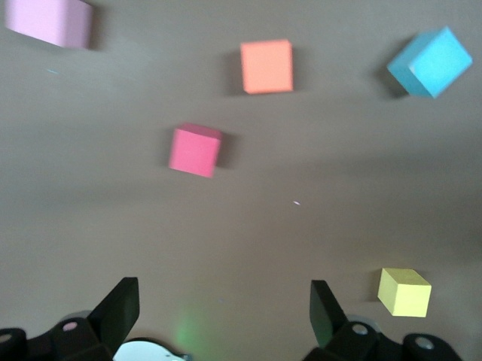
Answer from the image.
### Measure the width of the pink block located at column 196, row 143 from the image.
About 6.4 cm.

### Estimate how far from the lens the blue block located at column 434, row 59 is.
About 36.9 cm.

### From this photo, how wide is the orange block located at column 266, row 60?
About 6.3 cm.

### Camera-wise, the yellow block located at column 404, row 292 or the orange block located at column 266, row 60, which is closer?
The orange block.

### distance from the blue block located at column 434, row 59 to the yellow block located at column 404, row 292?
About 37.8 cm.

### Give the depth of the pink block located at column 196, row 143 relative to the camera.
About 41.0 cm.

